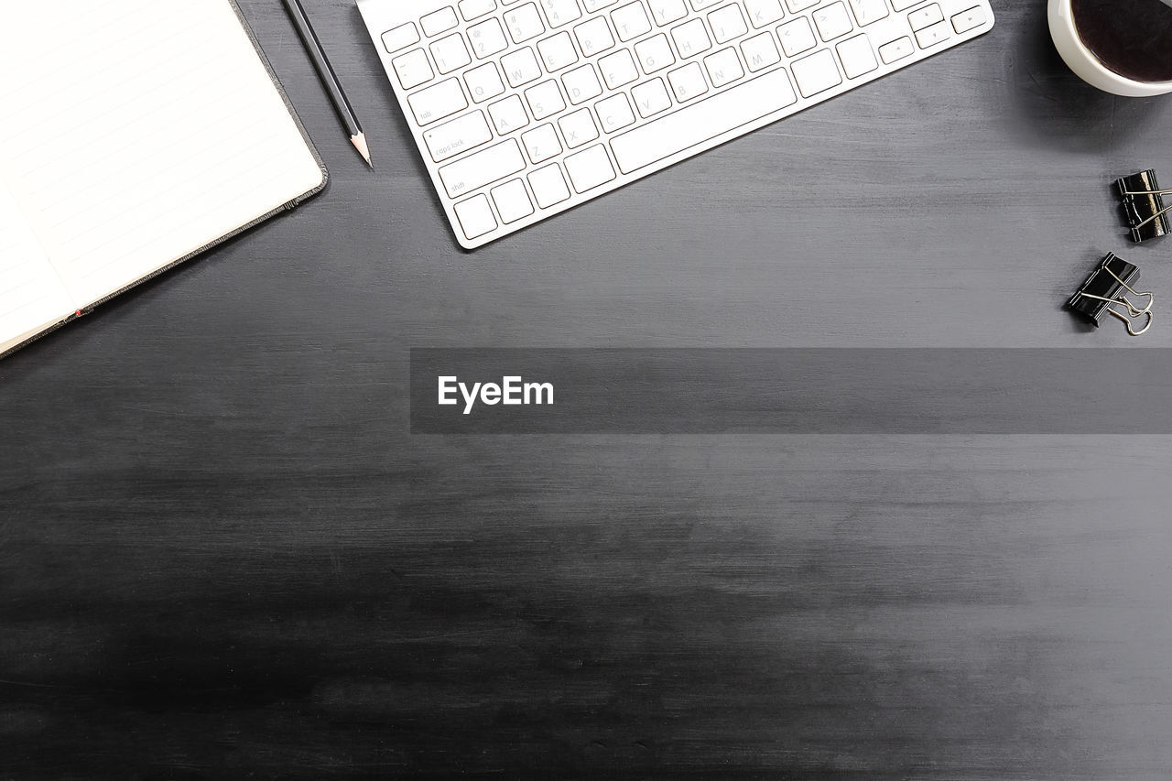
From the lens, the black binder clip located at [1112, 295] is about 17.0 in away.
By real-world size, the winner out of the spacebar key located at [702, 121] and the shift key located at [482, 168] is the spacebar key.
The width of the black binder clip located at [1112, 295] is 1.4 in.
